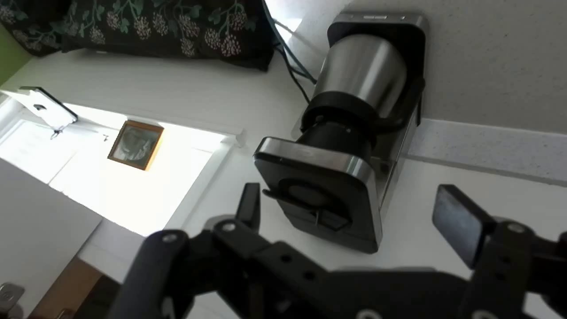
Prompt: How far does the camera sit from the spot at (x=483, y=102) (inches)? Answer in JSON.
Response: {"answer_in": 24.5}

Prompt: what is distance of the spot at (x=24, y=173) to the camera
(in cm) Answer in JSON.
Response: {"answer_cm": 31.3}

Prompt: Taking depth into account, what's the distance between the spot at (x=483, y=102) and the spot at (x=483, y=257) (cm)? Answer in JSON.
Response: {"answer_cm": 63.5}

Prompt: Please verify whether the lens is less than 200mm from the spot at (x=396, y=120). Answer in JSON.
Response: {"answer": false}

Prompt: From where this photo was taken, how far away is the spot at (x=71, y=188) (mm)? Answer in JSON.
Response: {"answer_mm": 1109}

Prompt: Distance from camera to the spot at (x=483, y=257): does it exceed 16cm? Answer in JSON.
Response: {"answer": false}

